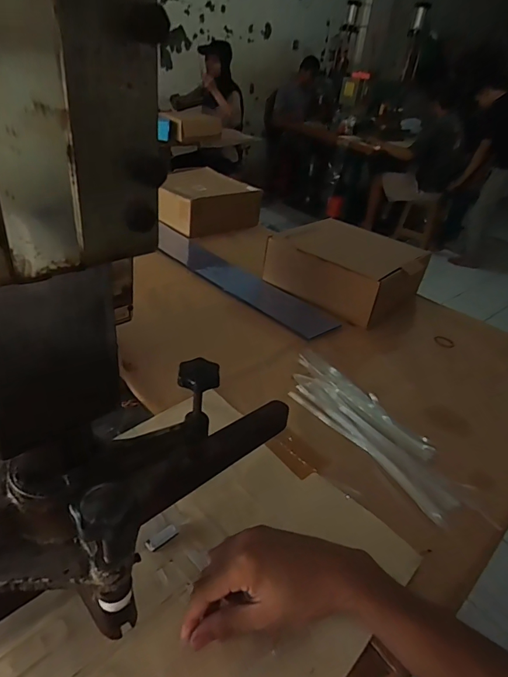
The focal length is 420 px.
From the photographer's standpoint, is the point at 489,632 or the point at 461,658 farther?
the point at 489,632

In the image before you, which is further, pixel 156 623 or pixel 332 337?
pixel 332 337

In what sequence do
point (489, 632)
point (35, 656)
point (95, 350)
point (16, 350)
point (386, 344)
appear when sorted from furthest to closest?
1. point (489, 632)
2. point (386, 344)
3. point (35, 656)
4. point (95, 350)
5. point (16, 350)

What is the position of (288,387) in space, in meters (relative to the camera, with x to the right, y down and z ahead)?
(0.050, 0.072, 0.616)

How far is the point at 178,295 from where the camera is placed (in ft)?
2.601

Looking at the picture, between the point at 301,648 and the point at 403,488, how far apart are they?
8.54 inches

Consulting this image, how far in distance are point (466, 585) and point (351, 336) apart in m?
0.420

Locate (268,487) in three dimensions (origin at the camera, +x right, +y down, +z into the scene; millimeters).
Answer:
(16, 166, 466)

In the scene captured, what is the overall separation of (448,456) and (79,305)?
0.483 m

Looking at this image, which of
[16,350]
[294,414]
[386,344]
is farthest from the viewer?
[386,344]

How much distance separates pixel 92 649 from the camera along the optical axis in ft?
1.068

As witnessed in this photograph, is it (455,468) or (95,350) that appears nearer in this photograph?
(95,350)

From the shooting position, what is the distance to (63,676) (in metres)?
0.309

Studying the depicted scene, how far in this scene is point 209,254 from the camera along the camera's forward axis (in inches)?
39.58

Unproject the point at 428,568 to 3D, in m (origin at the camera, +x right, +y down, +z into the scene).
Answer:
(0.173, 0.228, 0.415)

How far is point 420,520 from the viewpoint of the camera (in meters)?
0.455

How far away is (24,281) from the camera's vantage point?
17.6cm

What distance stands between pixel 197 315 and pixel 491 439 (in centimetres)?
49.6

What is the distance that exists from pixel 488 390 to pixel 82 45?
650 mm

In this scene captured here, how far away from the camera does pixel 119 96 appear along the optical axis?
16.8 cm

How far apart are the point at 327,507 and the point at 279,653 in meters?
0.151

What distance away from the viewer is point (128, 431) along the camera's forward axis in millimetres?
514

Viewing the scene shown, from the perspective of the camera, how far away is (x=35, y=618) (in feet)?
1.108
